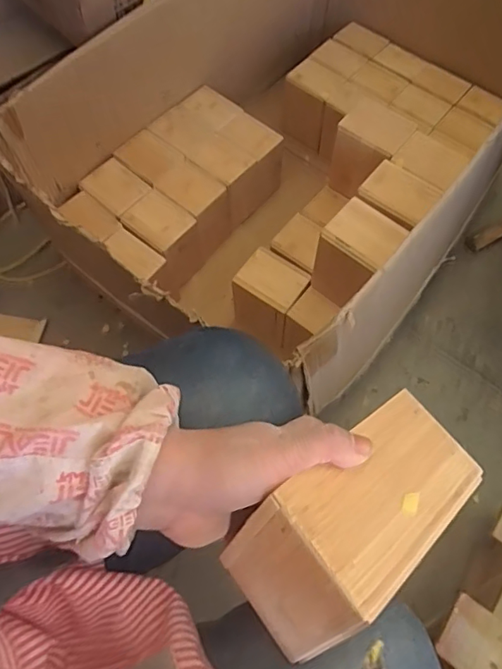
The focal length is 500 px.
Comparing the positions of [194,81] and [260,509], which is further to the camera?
[194,81]

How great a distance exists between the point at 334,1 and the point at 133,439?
1097mm

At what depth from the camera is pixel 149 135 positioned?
0.88m

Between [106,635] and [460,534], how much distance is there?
1.975 feet

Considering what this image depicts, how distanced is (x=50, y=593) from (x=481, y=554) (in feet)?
2.12

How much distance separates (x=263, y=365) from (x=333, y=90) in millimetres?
760

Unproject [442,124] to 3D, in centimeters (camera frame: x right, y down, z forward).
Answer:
(36.8, -40.4, 89.9)

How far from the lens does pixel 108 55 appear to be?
28.85 inches

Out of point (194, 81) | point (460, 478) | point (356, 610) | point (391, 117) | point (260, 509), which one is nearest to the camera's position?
point (356, 610)

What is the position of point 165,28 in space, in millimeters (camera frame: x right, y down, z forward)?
(-139, -499, 779)

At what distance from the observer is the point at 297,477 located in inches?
11.89

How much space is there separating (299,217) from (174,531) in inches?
23.44

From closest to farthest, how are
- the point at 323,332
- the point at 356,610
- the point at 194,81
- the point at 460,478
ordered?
the point at 356,610, the point at 460,478, the point at 323,332, the point at 194,81

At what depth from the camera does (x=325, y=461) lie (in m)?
0.31

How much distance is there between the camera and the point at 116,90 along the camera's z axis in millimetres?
795

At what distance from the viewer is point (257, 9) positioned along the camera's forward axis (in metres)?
0.92

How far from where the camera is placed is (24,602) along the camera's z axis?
356 millimetres

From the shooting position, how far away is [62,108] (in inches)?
29.23

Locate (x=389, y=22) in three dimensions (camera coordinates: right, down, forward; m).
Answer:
(0.317, -0.716, 1.053)

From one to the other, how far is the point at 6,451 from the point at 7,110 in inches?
20.79

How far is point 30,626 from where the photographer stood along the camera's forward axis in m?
0.36

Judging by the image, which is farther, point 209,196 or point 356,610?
point 209,196

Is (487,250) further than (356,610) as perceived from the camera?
Yes
